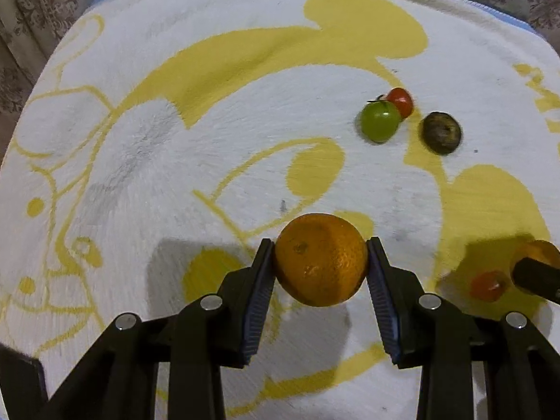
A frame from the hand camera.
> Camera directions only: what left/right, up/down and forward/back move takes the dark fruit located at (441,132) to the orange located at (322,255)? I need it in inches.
4.2 inches left / 2.5 inches down / 5.4 inches back
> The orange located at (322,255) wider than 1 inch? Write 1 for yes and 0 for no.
1
